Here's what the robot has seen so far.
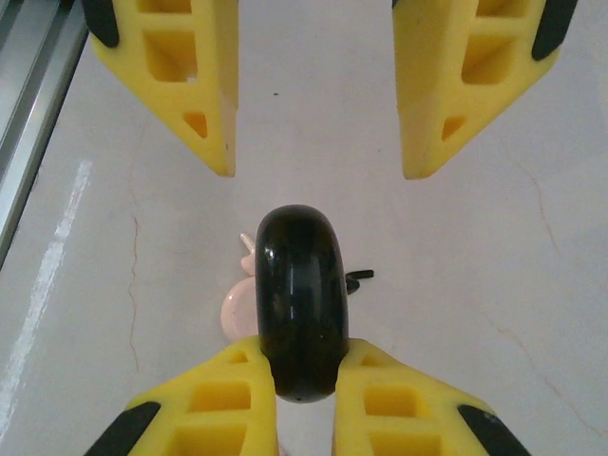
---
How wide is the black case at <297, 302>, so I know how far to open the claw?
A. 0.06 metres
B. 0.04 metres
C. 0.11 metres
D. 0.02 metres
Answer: D
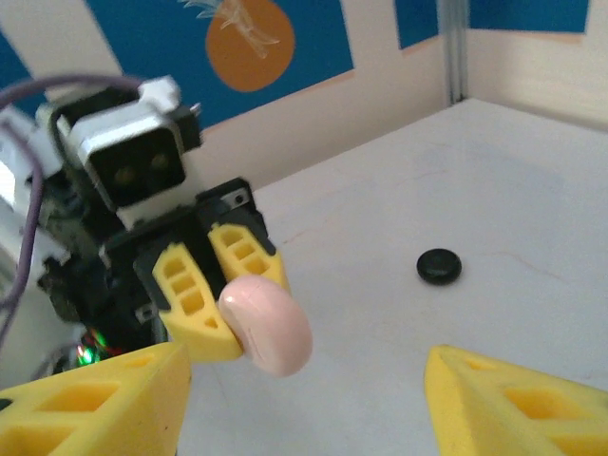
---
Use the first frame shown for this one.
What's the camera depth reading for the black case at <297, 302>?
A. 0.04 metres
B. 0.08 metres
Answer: B
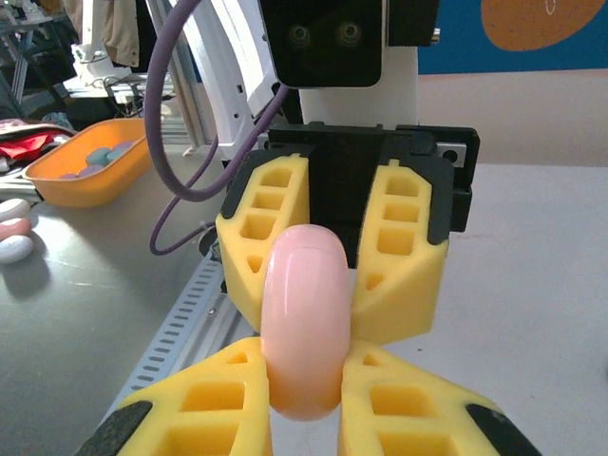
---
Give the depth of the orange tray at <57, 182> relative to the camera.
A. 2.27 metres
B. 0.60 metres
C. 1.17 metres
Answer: B
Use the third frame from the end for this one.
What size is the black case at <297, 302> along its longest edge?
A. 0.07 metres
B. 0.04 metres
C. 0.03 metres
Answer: B
